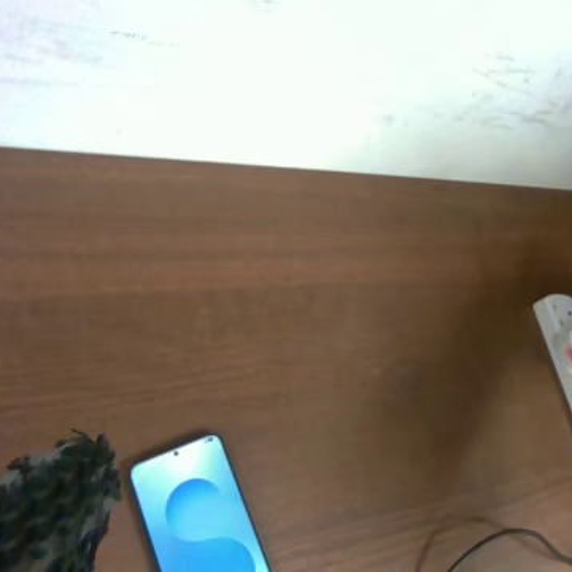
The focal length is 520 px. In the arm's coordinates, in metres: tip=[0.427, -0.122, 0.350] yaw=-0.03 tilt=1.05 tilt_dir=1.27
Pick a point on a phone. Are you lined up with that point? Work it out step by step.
Phone: at (200, 529)
Where the gripper would land if it went straight down: (146, 554)
Offset right in the image ≈ 0.035 m
Offset up in the image ≈ 0.019 m
Image right, in the arm's axes = (cos(yaw), sin(yaw)) = (cos(-0.03), sin(-0.03)) = (1.000, -0.030)
Image up, in the arm's axes = (-sin(yaw), cos(yaw)) = (0.030, 1.000)
Move = offset right * image right + offset up * image up = 0.035 * (1.000, -0.030) + 0.019 * (0.030, 1.000) = (0.036, 0.018) m
Target = tip + move = (0.427, -0.122) + (0.036, 0.018) = (0.463, -0.104) m
Distance to move = sqrt(0.036^2 + 0.018^2) = 0.040 m
Lined up (within 0.02 m)? 0.040 >= 0.02, so no
